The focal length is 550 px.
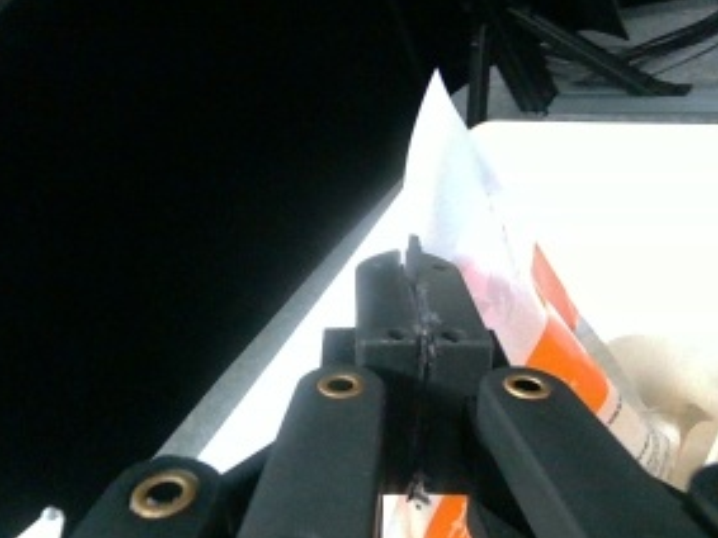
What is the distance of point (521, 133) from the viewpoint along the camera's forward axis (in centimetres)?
47.9

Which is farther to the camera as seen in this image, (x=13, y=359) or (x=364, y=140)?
(x=364, y=140)

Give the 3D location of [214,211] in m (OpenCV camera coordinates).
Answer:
(-0.294, -0.115, 1.114)

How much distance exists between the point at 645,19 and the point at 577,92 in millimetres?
281

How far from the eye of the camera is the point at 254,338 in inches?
49.33

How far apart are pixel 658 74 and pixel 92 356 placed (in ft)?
4.625

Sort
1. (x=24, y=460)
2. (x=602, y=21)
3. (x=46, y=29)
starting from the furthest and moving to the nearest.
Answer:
1. (x=602, y=21)
2. (x=24, y=460)
3. (x=46, y=29)

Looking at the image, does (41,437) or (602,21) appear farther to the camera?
(602,21)

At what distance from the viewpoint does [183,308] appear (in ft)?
3.699

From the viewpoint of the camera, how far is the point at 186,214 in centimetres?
108.0

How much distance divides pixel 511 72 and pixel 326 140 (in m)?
0.517

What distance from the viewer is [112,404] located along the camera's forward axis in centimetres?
108.7

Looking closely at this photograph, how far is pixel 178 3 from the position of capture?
0.966 m

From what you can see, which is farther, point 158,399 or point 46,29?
point 158,399

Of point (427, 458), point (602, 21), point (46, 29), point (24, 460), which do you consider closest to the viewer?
point (427, 458)

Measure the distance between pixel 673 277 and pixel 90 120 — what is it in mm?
919

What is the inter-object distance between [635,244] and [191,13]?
911 millimetres

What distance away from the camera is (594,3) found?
1.222 m

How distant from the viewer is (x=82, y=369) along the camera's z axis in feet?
3.382

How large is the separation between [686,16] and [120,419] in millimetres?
1636

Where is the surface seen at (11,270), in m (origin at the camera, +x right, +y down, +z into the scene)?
(-0.588, 0.002, 0.915)

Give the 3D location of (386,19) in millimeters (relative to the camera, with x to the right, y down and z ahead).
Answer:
(63, -565, 1251)

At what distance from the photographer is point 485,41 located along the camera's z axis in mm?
1337
